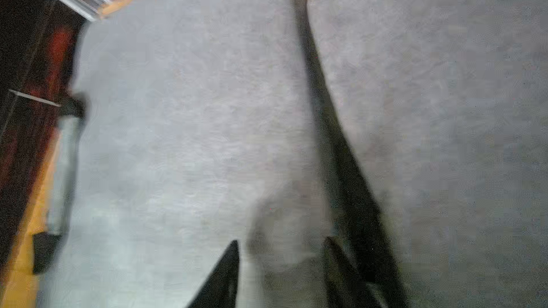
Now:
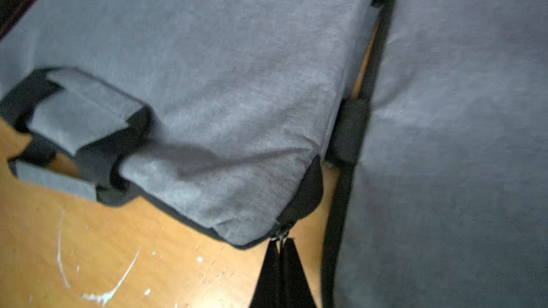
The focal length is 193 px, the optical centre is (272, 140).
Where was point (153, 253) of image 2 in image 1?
out of view
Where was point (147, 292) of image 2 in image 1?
out of view
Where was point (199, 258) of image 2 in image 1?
out of view
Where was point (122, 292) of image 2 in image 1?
out of view
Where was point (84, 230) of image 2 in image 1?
out of view
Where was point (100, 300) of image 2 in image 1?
out of view
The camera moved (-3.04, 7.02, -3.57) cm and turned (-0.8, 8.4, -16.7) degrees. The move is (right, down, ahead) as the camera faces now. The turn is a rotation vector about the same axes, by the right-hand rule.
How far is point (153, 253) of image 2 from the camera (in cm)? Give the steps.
Match in image 1: out of view, so can't triangulate
Depth by eye ~ 15.8 cm
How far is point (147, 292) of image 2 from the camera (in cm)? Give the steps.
Match in image 1: out of view, so can't triangulate
Depth by eye ~ 15.0 cm
